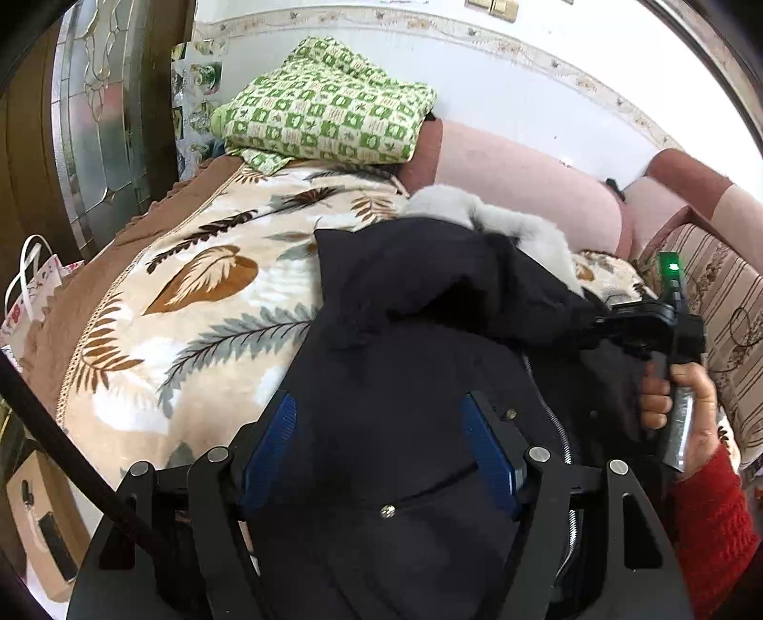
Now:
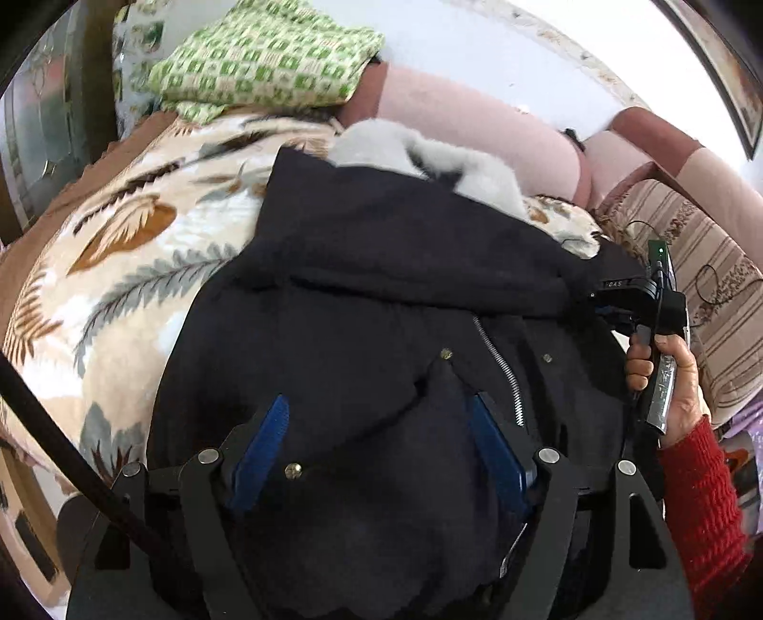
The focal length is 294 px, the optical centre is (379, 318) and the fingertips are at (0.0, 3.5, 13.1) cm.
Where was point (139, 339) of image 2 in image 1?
[232, 390]
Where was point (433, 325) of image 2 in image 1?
[489, 377]
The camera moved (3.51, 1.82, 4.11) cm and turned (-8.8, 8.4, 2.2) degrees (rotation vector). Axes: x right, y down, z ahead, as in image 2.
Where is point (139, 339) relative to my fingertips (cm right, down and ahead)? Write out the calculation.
Match in image 1: (232, 390)
Lens distortion: too large to triangulate
Depth ~ 18.5 cm
Right of the camera ~ -20.2 cm
Down from the camera ~ 1.8 cm
Offset = (right, down, depth) - fingertips = (-20.2, 1.8, 18.5) - (0.0, 3.5, 13.1) = (-20.2, -1.7, 5.4) cm
Would the fingertips close on that exact spot? no
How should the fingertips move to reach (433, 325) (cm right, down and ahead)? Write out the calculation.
Match in image 1: (489, 377)
Lens distortion: too large to triangulate
Depth ~ 25.5 cm
Right of the camera = (x - centre x) * depth / focal length = (433 - 379) * 25.5 / 294 = 4.7 cm
Down from the camera = (y - centre y) * depth / focal length = (325 - 318) * 25.5 / 294 = 0.6 cm
Offset = (right, down, depth) - fingertips = (4.7, 0.6, 25.5) - (0.0, 3.5, 13.1) = (4.7, -2.9, 12.4) cm
Would the fingertips close on that exact spot? no
